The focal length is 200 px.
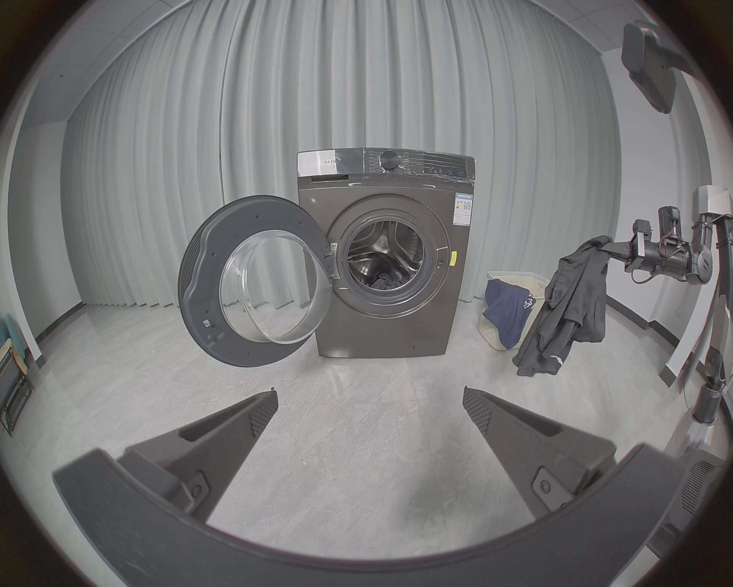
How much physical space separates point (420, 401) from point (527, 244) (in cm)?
137.6

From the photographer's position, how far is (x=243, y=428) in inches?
2.48

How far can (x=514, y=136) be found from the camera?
86.1cm

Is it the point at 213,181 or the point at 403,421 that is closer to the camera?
the point at 403,421

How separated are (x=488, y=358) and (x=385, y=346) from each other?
0.531 metres

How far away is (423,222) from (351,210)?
0.246 metres

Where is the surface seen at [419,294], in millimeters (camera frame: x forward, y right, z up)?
(744, 206, -5)

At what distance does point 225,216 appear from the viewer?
339 mm

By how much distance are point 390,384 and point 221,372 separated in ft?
2.556

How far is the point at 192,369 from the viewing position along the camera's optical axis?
2.475 feet

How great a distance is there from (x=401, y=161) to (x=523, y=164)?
111.7cm

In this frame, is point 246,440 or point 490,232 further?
point 490,232

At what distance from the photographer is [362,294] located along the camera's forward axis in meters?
0.747

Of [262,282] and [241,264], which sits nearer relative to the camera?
[241,264]

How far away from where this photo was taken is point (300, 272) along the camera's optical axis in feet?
4.046

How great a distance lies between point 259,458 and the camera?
0.461 meters

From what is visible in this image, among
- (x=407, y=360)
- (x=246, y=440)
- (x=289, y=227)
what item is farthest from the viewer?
(x=407, y=360)

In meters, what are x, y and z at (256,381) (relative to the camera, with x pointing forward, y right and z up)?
(0.746, -0.475, -0.387)

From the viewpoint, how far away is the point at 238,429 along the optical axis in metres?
0.060

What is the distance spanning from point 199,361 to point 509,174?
211.6 centimetres

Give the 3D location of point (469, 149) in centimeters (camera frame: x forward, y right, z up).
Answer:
(96.1, 63.4, 88.0)

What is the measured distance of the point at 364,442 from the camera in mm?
542

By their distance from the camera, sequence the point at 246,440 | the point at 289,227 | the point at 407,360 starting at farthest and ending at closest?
the point at 407,360
the point at 289,227
the point at 246,440
